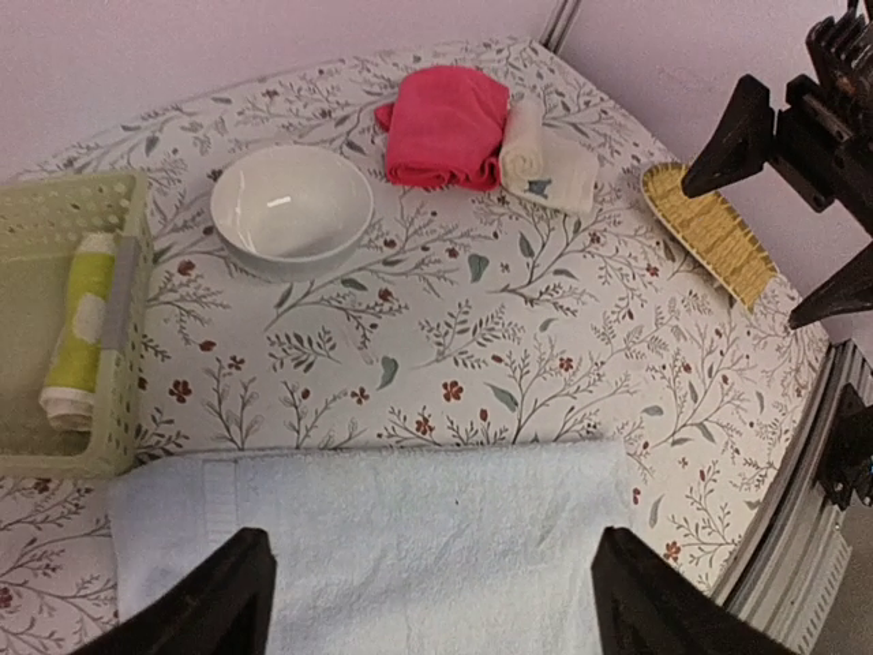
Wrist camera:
horizontal and vertical gripper correction for the pale green basket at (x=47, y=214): left: 0.302 meters / up: 0.046 meters
fingertips → the white bowl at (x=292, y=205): 0.322 meters
move to the bright pink towel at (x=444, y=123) in tool frame: right: 0.010 meters / up: 0.078 meters / forward: 0.411 meters
